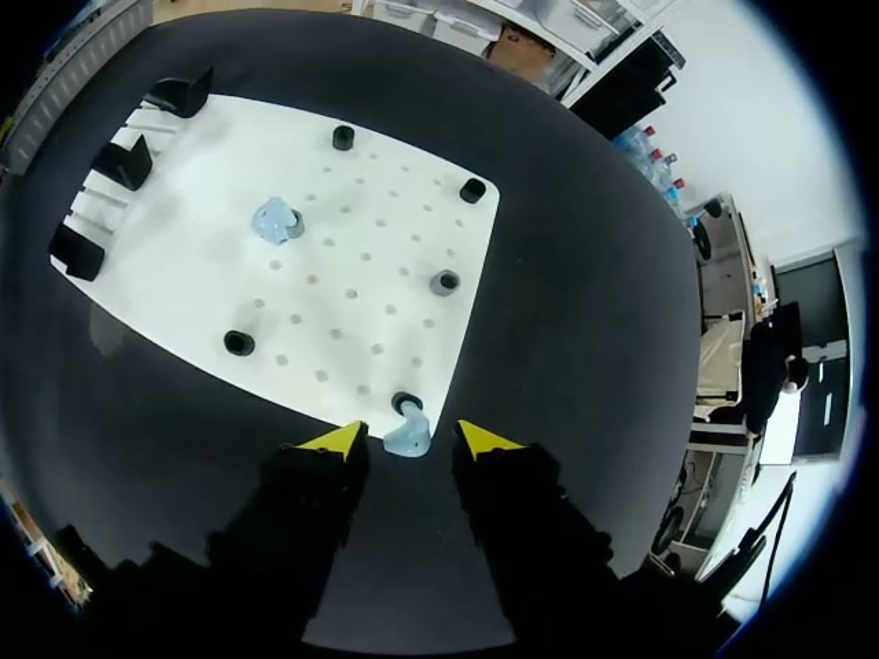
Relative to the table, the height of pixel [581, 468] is zero centimetres.
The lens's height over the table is fourteen centimetres.
